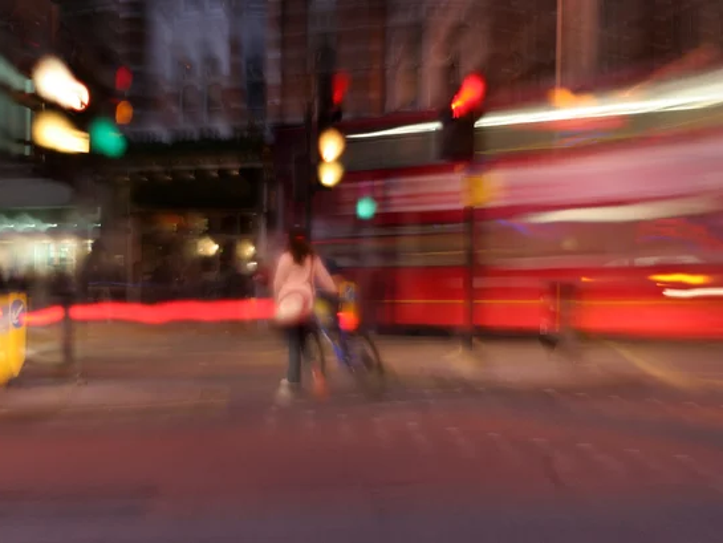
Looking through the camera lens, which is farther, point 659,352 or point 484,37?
point 484,37

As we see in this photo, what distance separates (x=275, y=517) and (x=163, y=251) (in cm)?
2291

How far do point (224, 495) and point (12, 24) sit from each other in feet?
44.5

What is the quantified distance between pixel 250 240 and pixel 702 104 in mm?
16342

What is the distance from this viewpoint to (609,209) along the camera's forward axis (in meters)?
13.5

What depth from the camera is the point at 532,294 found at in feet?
47.5

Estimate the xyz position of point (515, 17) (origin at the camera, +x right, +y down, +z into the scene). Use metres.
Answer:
(4.45, -7.32, 26.88)

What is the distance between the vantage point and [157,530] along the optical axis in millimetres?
4898

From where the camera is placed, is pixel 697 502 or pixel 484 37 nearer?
pixel 697 502

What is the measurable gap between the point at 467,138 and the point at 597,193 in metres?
2.80

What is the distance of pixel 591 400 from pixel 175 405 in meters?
4.13

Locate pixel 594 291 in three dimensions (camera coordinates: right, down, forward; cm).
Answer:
(343, 29, 1370)

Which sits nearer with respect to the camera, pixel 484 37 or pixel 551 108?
pixel 551 108

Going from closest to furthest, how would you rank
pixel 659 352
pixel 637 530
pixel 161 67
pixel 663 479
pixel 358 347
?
pixel 637 530
pixel 663 479
pixel 358 347
pixel 659 352
pixel 161 67

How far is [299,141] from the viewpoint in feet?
47.2

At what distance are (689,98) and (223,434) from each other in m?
8.46

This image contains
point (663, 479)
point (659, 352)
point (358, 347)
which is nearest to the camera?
point (663, 479)

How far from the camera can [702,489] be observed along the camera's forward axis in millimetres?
5735

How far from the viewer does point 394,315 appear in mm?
15862

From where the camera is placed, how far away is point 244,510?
528 centimetres

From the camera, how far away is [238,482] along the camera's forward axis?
5950 millimetres

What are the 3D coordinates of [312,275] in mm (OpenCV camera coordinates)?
(-510, 41, 9642)

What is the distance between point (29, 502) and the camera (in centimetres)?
547
